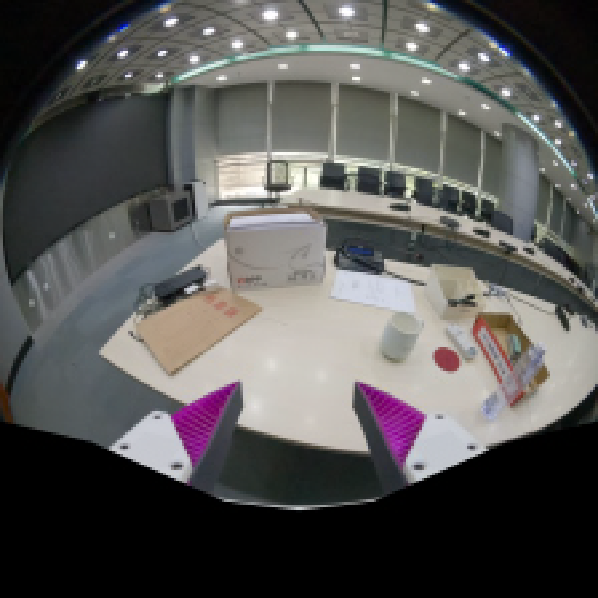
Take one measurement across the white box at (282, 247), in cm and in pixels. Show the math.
Actual size ≈ 30.3 cm
Edge pixels: (229, 251), (325, 244)
Size in the image = √((325 − 229)² + (251 − 244)²) = 96 px
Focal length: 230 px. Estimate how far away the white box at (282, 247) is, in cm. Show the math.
Distance from the camera = focal length × actual size / size in the image = 230 × 30.3 / 96 = 72.6 cm
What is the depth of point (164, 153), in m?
3.052
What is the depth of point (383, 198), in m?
2.346
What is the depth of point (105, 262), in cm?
248.4
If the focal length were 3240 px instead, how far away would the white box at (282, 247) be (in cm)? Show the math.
Distance from the camera = focal length × actual size / size in the image = 3240 × 30.3 / 96 = 1022.6 cm
